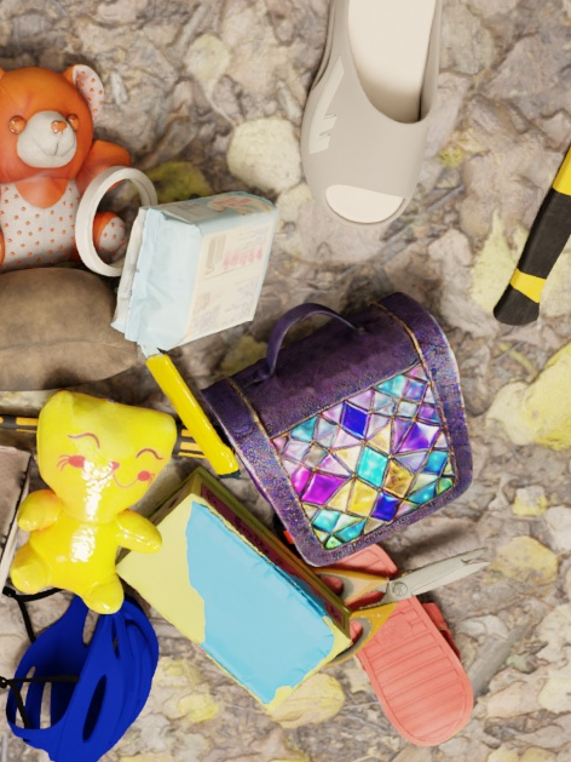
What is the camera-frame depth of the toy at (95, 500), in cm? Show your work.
Opposite edges: (139, 407), (97, 614)
Real span across the line of sight ≈ 19.4 cm
Span in pixels = √((139 − 97)² + (614 − 407)²) = 211 px
Focal length ≈ 1110 px
Distance = focal length × real span ÷ span in pixels = 1110 × 19.4 ÷ 211 = 102.1 cm
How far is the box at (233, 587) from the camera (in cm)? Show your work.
Opposite edges: (154, 514), (321, 667)
Real span across the line of sight ≈ 22.5 cm
Span in pixels = √((321 − 154)² + (667 − 514)²) = 226 px
Distance = focal length × real span ÷ span in pixels = 1110 × 22.5 ÷ 226 = 110.5 cm
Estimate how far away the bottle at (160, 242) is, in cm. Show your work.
Opposite edges: (165, 203), (165, 294)
Real span across the line of sight ≈ 8.2 cm
Span in pixels = 294 − 203 = 91 px
Distance = focal length × real span ÷ span in pixels = 1110 × 8.2 ÷ 91 = 100.0 cm
